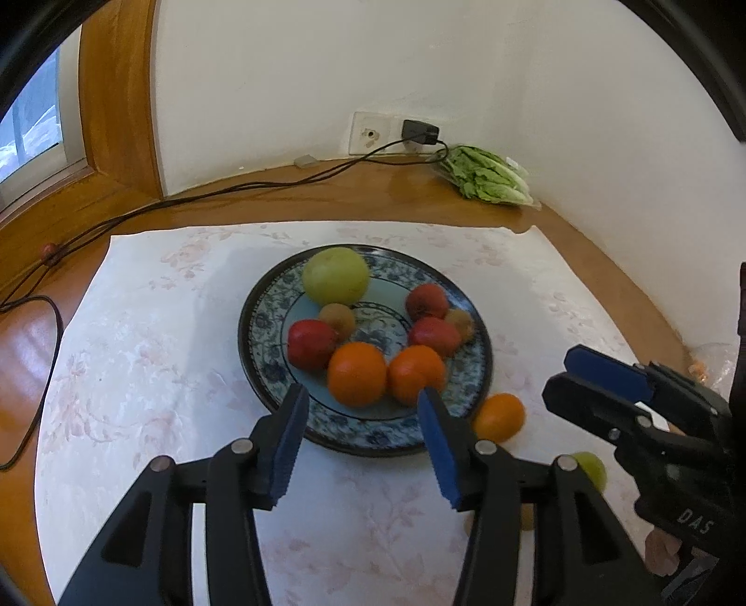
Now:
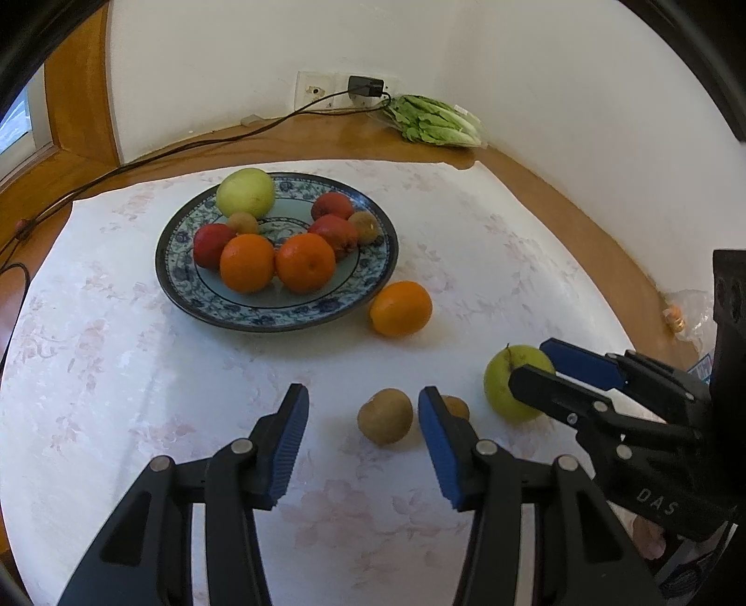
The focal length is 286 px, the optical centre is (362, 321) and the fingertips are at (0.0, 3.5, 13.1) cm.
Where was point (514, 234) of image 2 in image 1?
[574, 314]
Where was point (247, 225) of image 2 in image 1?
[347, 323]
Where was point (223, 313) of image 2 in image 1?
[332, 428]
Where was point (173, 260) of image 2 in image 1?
[259, 353]
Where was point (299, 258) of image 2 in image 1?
[416, 378]
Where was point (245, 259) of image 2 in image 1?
[363, 378]
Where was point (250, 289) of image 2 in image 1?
[361, 404]
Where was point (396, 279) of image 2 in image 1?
[493, 389]
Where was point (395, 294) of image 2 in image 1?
[499, 410]
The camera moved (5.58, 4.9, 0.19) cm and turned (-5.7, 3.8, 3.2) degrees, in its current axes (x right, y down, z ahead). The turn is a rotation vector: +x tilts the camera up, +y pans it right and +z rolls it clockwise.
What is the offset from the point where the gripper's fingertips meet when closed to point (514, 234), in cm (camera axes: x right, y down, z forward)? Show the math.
Same point in image 1: (574, 314)
Lens distortion: too large to triangulate
Estimated depth ≈ 27.8 cm
Right of the camera ≈ 17.0 cm
Down from the camera ≈ -9.8 cm
From the fingertips = (right, down, depth) - fingertips = (17.0, -9.8, 27.8) - (0.0, 3.5, 13.1) = (17.0, -13.3, 14.7) cm
If I closed now, would that point be between the fingertips? no
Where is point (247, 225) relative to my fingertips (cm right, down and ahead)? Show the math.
Same point in image 1: (347, 323)
Lens distortion: too large to triangulate
Estimated depth ≈ 17.4 cm
Right of the camera ≈ -7.7 cm
Down from the camera ≈ -6.4 cm
From the fingertips = (right, down, depth) - fingertips = (-7.7, -6.4, 17.4) - (0.0, 3.5, 13.1) = (-7.7, -9.9, 4.3) cm
If I closed now, would that point be between the fingertips? no
